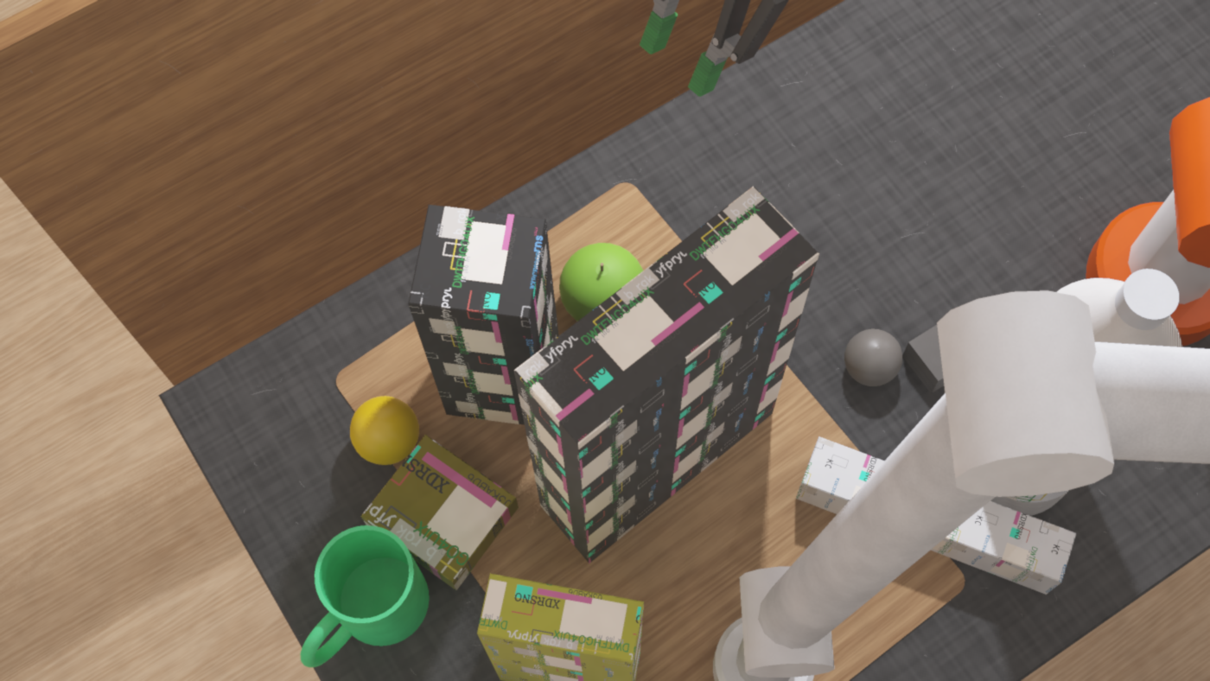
- Relative to the camera, is pixel (781,676) farther off than the ball at (873,357)? (Y/N)
= N.
- Where along the depth axis is the box at (482,306), counting from the camera? I need it in mm.
= 920
- how far away is pixel (455,447) from the camera in this shot
I need it in mm.
= 1113
- Is pixel (420,215) less than 600 millimeters from the camera? (Y/N)
= N.
